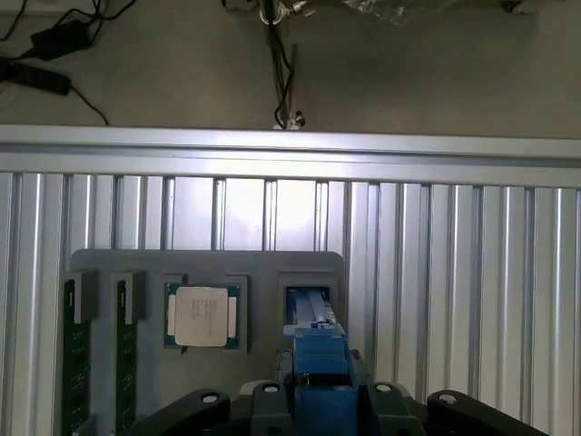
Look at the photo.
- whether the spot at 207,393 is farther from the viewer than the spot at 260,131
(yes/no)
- no
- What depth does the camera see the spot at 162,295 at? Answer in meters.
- around 0.266 meters
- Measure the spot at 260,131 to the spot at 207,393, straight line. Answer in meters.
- around 0.214 meters
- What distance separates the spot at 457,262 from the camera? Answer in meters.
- around 0.271 meters
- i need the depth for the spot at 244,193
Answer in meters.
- around 0.273 meters
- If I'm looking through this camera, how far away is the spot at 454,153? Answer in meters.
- around 0.273 meters
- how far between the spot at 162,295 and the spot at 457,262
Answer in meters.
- around 0.224 meters
